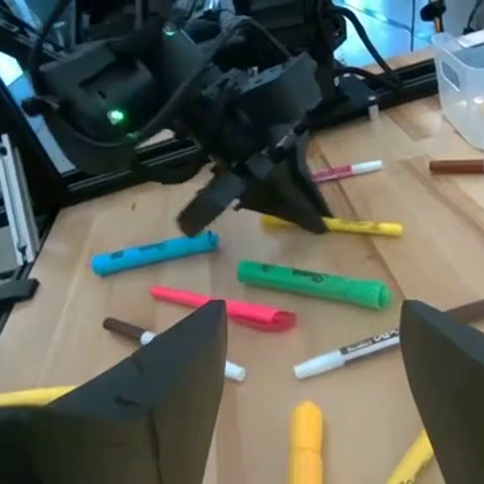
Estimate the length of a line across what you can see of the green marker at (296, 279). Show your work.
Actual span ≈ 11.8 cm
Endpoints: (238, 268), (390, 297)
Apparent span = √((390 - 238)² + (297 - 268)²) = 155 px
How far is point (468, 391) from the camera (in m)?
0.075
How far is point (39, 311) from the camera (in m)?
0.391
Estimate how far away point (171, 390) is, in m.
0.064
